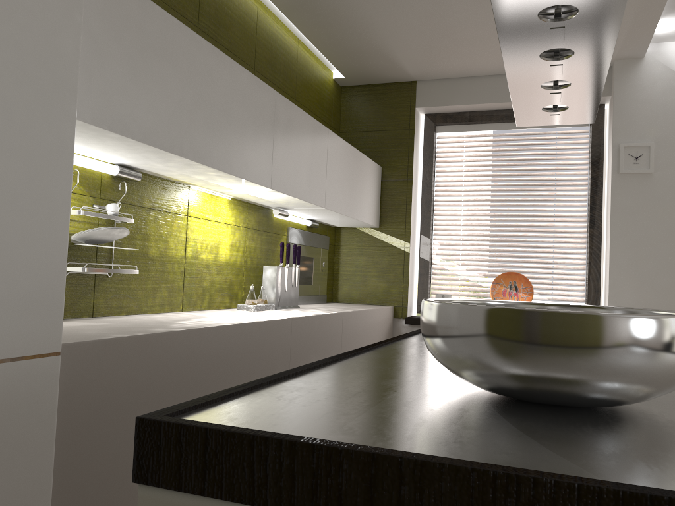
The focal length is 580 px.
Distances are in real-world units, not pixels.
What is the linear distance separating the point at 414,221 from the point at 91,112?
113 inches

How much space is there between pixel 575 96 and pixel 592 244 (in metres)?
1.84

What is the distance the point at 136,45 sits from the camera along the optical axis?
169cm

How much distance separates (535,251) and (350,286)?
1293 millimetres

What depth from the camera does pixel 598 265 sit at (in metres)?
3.78

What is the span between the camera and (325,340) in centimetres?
282

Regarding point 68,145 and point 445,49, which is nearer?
point 68,145

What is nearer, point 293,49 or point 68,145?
point 68,145

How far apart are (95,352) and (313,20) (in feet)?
7.87

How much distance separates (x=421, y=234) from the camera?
165 inches

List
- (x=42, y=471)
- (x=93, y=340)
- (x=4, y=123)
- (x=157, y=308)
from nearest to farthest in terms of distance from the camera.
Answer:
(x=4, y=123) → (x=42, y=471) → (x=93, y=340) → (x=157, y=308)

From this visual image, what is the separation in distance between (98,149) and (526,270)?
117 inches

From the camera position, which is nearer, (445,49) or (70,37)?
(70,37)

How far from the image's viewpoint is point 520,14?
1.57 meters

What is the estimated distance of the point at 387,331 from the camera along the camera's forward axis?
392 centimetres

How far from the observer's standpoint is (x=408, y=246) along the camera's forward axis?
4056 millimetres

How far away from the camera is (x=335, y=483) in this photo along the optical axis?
0.42m

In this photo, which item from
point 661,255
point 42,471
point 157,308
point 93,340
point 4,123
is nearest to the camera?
point 4,123

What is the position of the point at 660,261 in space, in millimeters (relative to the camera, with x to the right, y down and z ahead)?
(1894, 48, 3425)

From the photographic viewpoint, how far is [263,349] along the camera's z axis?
2.21m

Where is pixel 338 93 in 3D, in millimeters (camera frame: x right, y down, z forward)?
(7, -1158, 4235)

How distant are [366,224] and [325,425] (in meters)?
3.44

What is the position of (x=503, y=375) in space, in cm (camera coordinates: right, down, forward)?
(16, 12, 58)
